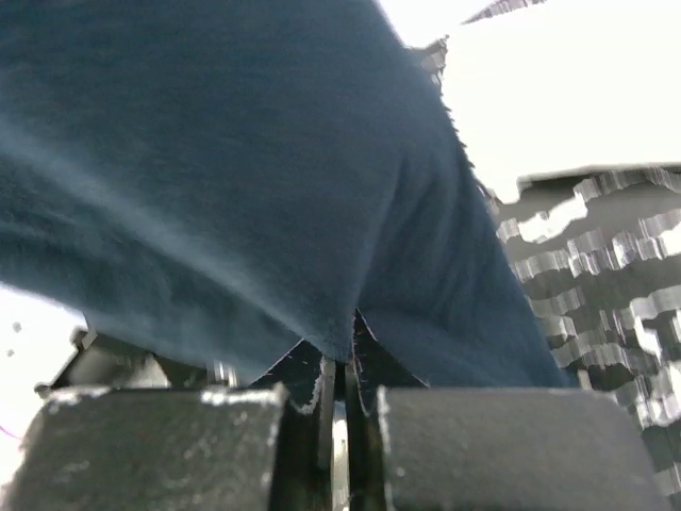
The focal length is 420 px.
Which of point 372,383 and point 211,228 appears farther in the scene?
point 211,228

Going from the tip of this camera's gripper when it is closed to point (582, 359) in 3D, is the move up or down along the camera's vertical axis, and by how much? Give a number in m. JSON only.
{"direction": "down", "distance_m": 0.049}

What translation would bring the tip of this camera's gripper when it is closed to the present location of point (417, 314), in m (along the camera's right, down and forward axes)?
(0.029, 0.001, 0.005)

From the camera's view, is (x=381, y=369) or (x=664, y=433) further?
(x=664, y=433)

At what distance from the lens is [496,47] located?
0.424 metres

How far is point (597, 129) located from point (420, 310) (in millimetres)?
276

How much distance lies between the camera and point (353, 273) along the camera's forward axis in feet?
0.383

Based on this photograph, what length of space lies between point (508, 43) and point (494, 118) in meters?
0.096

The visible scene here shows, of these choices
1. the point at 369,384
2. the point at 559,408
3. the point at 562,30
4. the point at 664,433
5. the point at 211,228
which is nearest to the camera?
the point at 559,408

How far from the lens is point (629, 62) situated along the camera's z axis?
1.108 ft

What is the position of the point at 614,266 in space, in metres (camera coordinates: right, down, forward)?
(0.195, 0.005, 0.299)

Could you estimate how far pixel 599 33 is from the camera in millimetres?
369

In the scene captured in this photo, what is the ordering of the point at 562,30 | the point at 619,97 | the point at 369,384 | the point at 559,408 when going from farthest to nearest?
the point at 562,30 → the point at 619,97 → the point at 369,384 → the point at 559,408

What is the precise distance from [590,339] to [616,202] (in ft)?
0.361

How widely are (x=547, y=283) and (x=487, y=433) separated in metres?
0.319

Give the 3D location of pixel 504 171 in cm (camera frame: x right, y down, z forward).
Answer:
(14.1, -7.8, 36.7)

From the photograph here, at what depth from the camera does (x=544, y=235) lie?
1.091ft

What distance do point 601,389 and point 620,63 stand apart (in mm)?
265

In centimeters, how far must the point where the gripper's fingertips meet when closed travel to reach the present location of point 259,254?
5.3

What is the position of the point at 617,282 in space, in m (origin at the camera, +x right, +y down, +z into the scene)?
(0.194, 0.016, 0.293)

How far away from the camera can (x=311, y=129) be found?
4.32 inches

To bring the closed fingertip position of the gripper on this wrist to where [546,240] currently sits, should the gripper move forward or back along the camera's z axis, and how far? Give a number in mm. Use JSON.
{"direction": "forward", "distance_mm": 182}

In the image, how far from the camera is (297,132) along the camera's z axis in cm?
10.8

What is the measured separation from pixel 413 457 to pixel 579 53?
1.455 ft

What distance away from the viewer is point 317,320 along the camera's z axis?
0.109m

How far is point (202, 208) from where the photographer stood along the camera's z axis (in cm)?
10.0

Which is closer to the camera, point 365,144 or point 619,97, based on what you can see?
point 365,144
